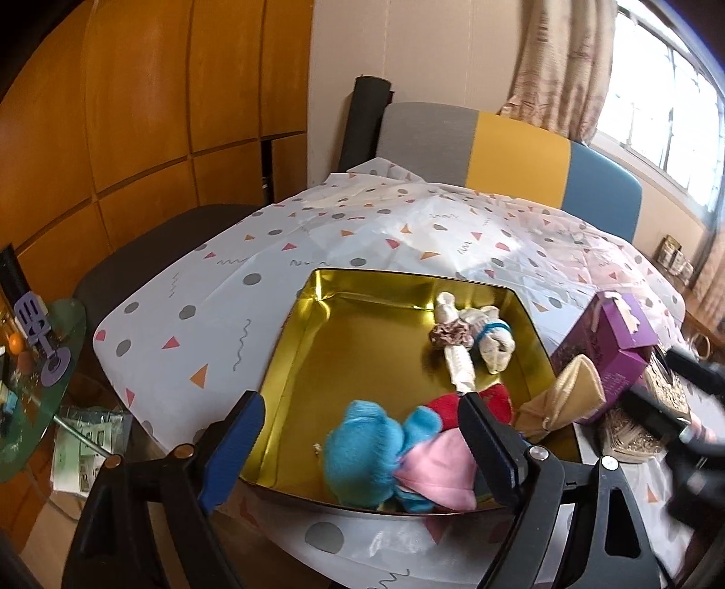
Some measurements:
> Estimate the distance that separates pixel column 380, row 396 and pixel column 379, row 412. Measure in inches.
about 3.6 in
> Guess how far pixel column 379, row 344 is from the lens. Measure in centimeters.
about 33.0 cm
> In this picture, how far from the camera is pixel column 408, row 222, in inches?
about 22.6 in
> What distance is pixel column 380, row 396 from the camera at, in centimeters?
about 27.5 cm
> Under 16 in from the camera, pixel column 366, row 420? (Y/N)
Y
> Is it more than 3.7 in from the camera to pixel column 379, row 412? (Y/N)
Y
